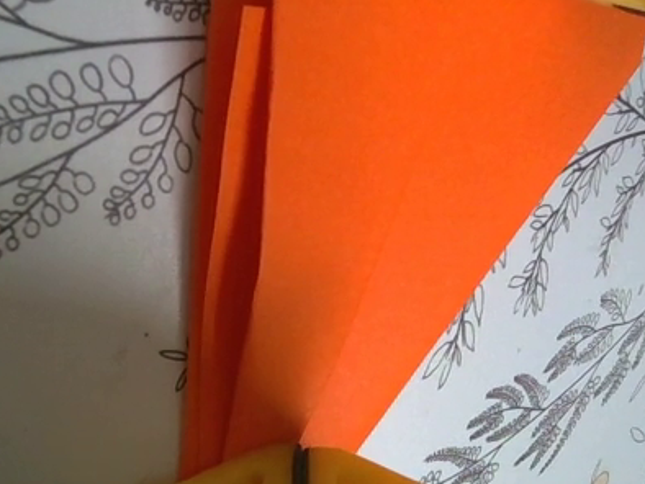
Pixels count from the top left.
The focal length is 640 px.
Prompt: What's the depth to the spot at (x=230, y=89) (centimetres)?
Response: 7.3

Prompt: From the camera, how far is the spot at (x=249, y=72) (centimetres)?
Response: 7.3

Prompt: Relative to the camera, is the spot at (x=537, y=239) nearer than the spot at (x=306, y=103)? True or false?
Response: false

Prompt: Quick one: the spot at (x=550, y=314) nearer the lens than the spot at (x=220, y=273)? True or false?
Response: false

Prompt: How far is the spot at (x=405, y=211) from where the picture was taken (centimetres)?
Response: 9.6

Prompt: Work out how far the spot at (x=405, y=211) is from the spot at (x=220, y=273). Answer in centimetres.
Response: 3.2

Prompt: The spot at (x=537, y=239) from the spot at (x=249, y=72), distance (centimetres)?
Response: 7.6

